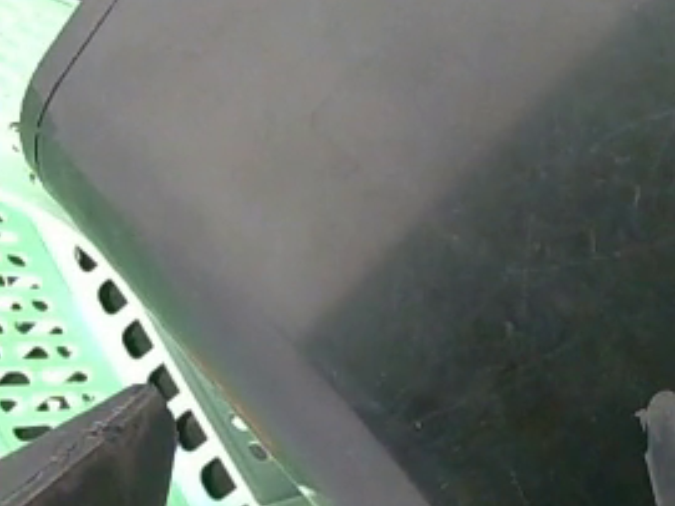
Operator: Could you estimate how far pixel (x=13, y=305) is from the camera in cm?
Robot: 41.6 cm.
Operator: So how far away from us is pixel (x=285, y=83) in this picture in cm?
Robot: 18.8 cm.
Operator: What is the Euclidean distance between pixel (x=564, y=183) and pixel (x=571, y=497) in cm?
Robot: 5.2 cm.
